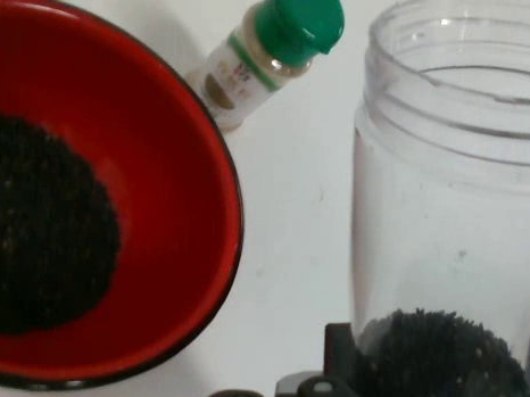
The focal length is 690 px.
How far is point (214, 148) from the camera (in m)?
0.315
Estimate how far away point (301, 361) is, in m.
0.393
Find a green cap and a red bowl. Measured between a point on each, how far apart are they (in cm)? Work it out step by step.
Green cap: pixel (272, 50), depth ≈ 32.2 cm
Red bowl: pixel (154, 159), depth ≈ 33.0 cm
Gap in the image plane ≈ 7.6 cm
Depth gap = 33.0 - 32.2 = 0.8 cm
Total distance = √(gap in the image plane² + depth gap²) = √(7.6² + 0.8²) = 7.6 cm
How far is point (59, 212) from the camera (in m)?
0.317
